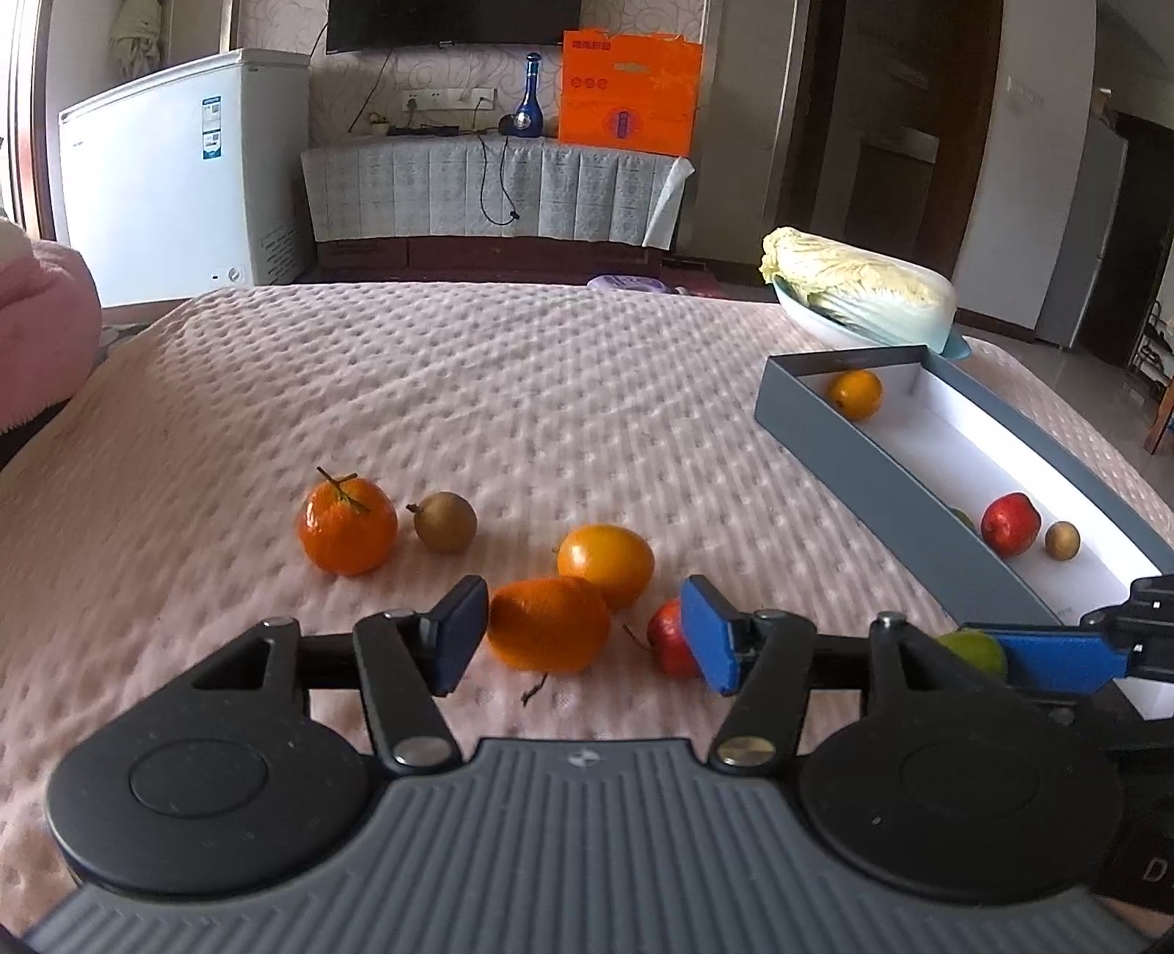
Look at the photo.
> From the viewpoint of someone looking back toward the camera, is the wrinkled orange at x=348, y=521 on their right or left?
right
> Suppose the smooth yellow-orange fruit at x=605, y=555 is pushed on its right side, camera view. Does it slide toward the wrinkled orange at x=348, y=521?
yes
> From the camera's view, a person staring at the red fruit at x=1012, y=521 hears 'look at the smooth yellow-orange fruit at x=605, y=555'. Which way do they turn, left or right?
left
